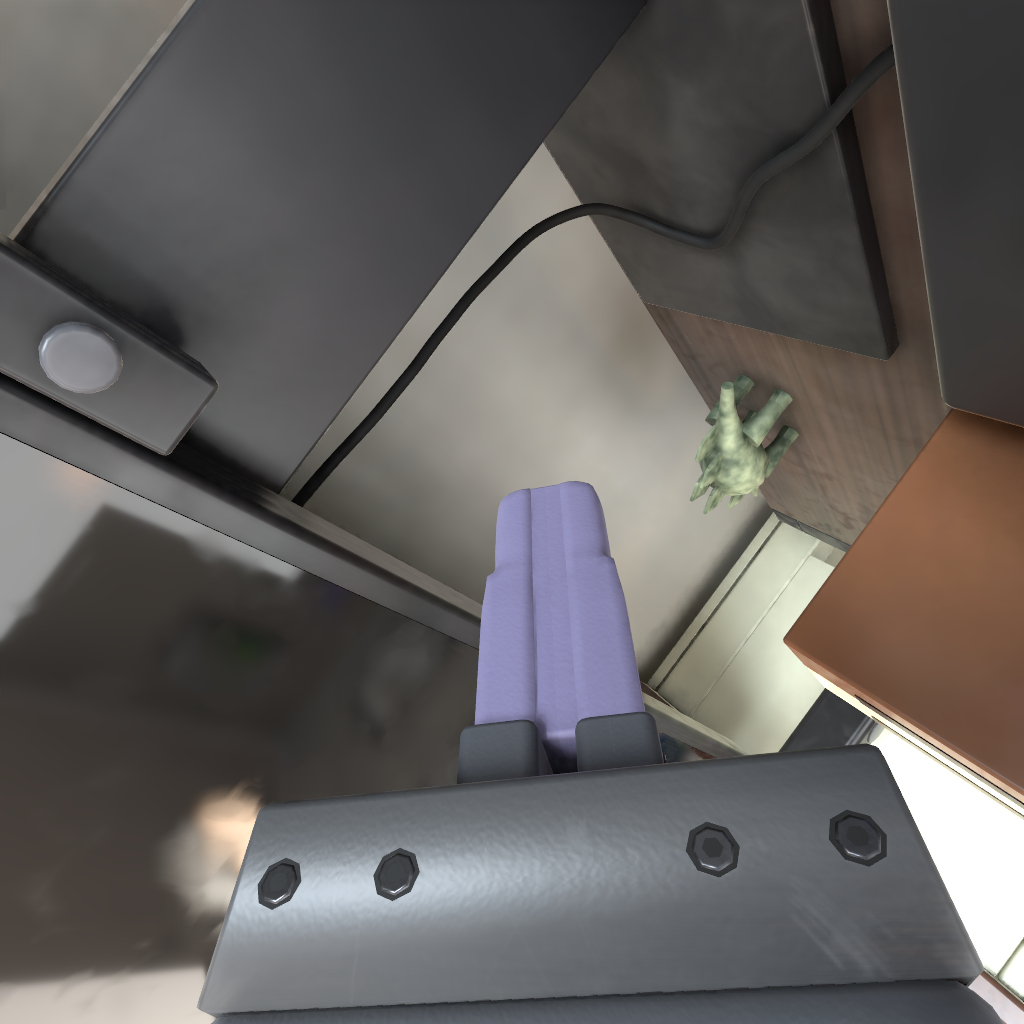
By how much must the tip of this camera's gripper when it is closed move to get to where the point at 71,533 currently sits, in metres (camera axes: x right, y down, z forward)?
(-0.123, 0.005, 0.031)

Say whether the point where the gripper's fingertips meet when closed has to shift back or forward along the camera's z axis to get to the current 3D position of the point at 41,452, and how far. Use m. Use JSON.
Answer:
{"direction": "forward", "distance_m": 0.020}

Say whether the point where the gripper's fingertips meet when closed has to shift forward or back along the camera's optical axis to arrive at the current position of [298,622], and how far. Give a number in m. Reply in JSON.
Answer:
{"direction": "forward", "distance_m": 0.083}

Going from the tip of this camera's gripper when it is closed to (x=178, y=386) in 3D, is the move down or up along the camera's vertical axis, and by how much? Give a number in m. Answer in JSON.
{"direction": "up", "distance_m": 0.033}

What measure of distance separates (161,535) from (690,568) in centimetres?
71.1

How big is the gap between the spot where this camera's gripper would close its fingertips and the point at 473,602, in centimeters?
17.5

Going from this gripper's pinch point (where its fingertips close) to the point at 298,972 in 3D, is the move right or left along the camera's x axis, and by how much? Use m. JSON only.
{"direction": "left", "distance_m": 0.029}

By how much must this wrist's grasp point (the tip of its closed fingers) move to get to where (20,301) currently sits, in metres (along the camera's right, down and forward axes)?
(-0.117, -0.047, 0.007)

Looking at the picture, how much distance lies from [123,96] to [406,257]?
0.286ft

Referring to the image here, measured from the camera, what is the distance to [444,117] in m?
0.205

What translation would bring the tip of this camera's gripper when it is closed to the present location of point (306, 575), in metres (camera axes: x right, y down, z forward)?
(-0.077, 0.020, 0.077)

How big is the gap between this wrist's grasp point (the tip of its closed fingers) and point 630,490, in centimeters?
54.5

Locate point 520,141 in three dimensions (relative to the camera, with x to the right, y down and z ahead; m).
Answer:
(0.003, -0.133, 0.224)

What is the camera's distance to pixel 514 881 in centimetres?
6.0

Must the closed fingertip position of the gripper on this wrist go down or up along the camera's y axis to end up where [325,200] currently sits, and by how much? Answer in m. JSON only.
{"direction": "up", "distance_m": 0.098}

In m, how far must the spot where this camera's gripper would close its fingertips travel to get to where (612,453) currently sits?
0.502

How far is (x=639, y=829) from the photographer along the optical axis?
6.2 centimetres

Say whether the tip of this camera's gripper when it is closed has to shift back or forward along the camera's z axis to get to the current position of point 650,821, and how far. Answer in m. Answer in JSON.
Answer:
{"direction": "back", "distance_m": 0.068}

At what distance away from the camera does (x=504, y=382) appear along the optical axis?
0.507 m

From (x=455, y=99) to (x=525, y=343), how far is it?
11.80 inches
